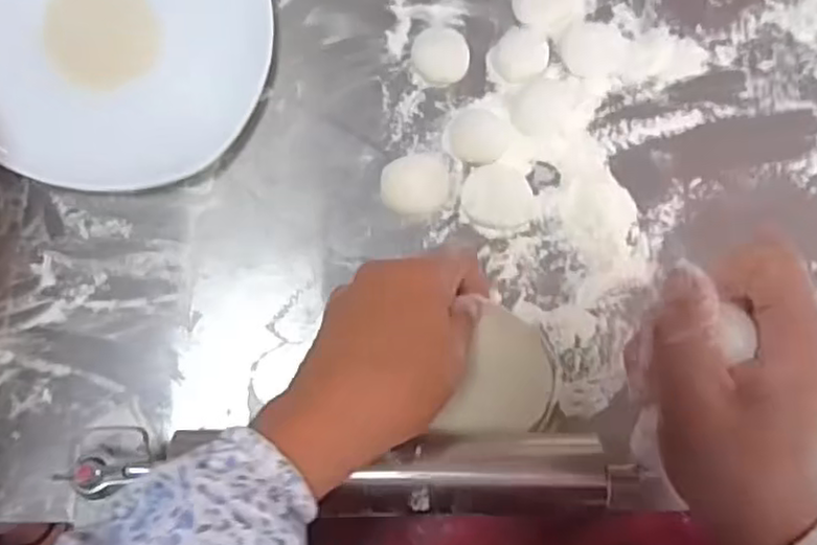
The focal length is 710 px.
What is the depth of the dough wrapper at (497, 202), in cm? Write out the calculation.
Edges: (458, 199), (535, 199)
Physical span ≈ 4.4 cm
Apparent span = 535 − 458 = 77 px
Depth = focal length × physical span ÷ apparent span = 710 × 4.4 ÷ 77 = 40.6 cm
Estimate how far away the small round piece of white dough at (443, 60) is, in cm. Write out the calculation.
Edges: (438, 25), (438, 87)
Physical span ≈ 3.8 cm
Apparent span = 87 − 25 = 62 px
Depth = focal length × physical span ÷ apparent span = 710 × 3.8 ÷ 62 = 43.5 cm
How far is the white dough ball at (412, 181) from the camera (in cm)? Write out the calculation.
Edges: (379, 185), (454, 185)
Physical span ≈ 4.2 cm
Apparent span = 454 − 379 = 75 px
Depth = focal length × physical span ÷ apparent span = 710 × 4.2 ÷ 75 = 39.8 cm
